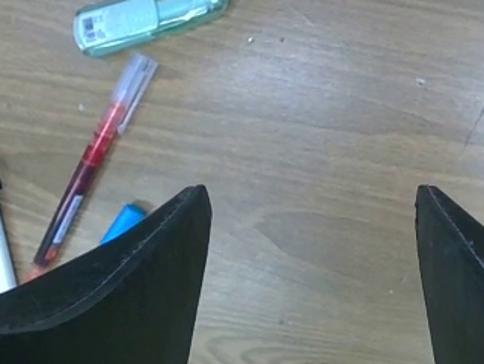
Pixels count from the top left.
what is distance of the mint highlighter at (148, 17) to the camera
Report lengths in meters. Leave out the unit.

0.311

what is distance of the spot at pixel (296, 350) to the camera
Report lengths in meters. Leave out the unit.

0.312

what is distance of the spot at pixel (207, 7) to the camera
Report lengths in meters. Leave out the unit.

0.304

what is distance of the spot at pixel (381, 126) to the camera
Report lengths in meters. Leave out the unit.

0.288

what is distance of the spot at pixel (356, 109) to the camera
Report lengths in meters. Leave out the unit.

0.292

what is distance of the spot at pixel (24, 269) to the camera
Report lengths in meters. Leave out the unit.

0.361

